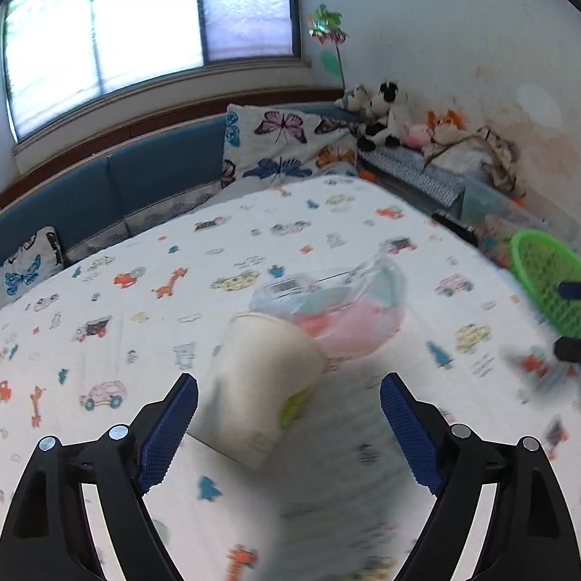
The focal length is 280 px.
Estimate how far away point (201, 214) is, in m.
0.396
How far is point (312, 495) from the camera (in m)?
0.145
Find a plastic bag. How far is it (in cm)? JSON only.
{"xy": [351, 311], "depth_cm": 20.6}
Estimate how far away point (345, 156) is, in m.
1.048
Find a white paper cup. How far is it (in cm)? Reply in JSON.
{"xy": [266, 368], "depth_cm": 14.9}
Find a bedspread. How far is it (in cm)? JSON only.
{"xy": [68, 362], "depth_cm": 21.9}
